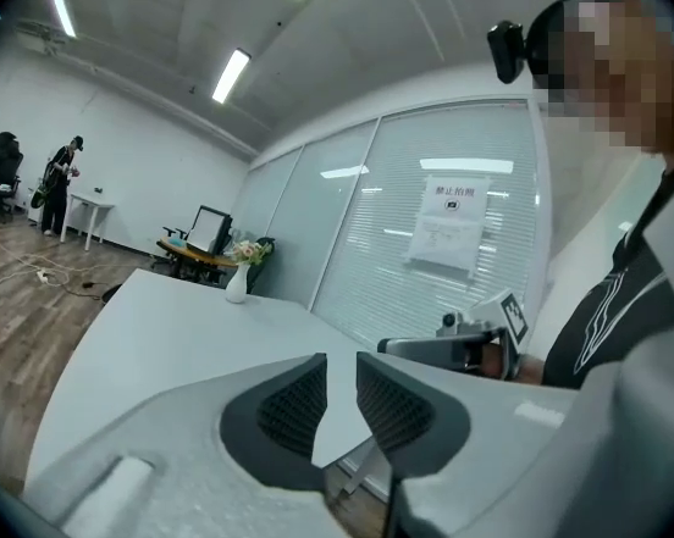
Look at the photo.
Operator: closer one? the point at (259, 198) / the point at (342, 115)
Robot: the point at (342, 115)
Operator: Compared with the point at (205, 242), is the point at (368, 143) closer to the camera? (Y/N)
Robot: Y
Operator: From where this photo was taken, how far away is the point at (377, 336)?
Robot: 0.90 m
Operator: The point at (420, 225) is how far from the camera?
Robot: 0.89 m
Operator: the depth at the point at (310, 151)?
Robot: 1.94 m
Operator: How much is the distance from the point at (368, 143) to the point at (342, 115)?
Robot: 0.96 m
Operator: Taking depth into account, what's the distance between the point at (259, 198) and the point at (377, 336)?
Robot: 2.58 m
